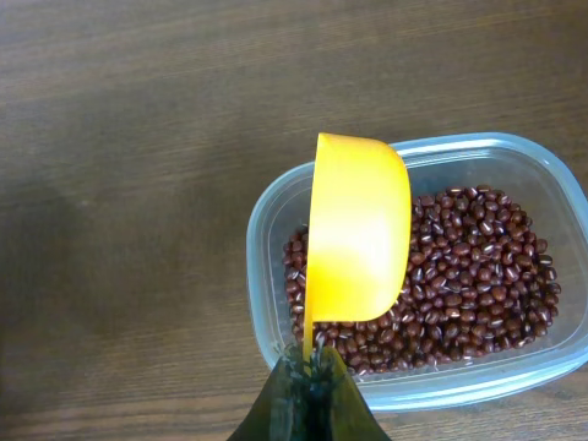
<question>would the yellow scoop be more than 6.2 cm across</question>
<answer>no</answer>
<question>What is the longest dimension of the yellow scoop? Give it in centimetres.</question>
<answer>It's 5.4 cm long.</answer>
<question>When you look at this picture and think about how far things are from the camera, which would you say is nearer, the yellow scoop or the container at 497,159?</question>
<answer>The yellow scoop is nearer.</answer>
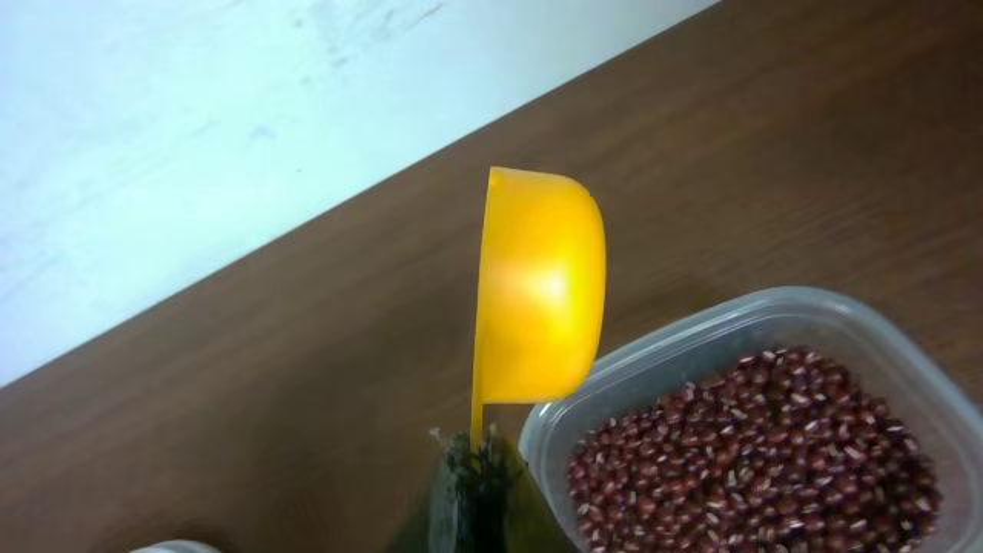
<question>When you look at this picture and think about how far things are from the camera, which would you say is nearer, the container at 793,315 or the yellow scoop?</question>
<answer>The yellow scoop is nearer.</answer>
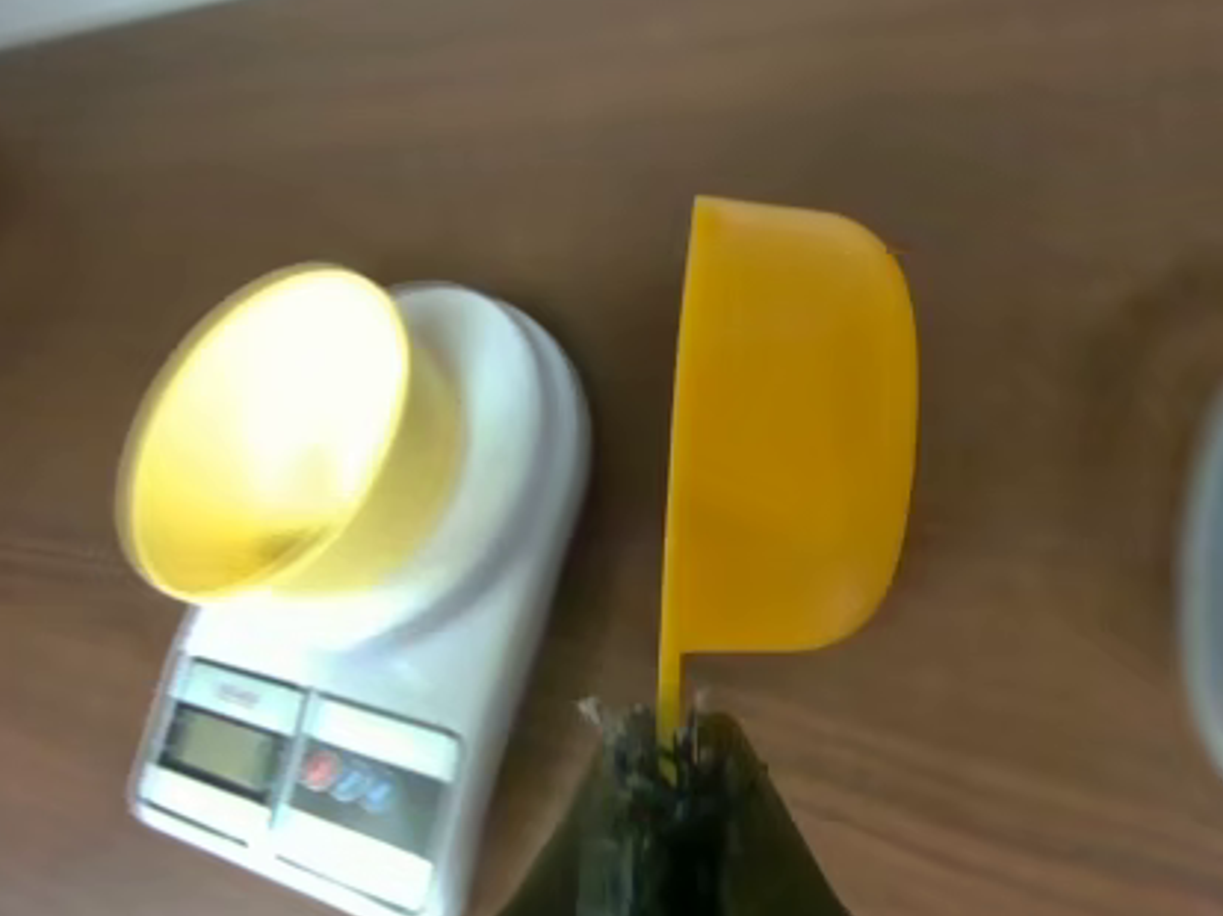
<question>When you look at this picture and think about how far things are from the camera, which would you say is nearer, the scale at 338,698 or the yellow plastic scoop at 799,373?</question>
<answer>The yellow plastic scoop is nearer.</answer>
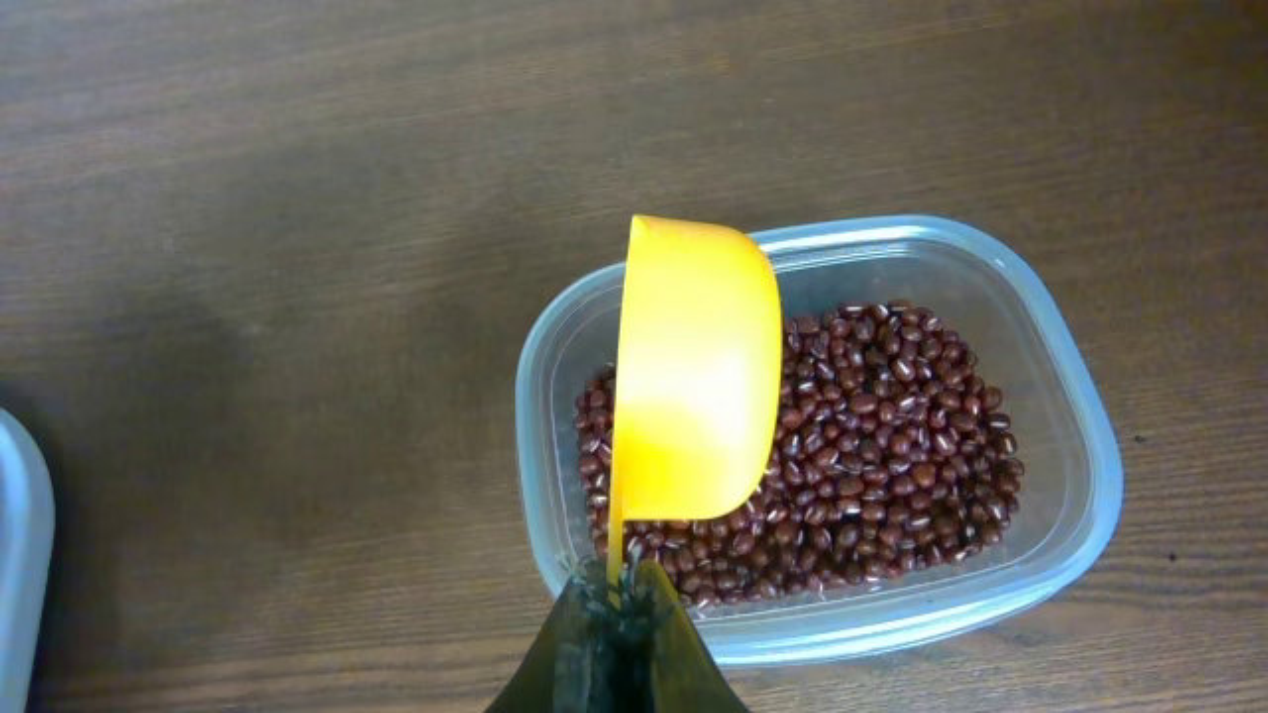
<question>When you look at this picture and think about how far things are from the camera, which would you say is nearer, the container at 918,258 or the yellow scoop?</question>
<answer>The yellow scoop is nearer.</answer>
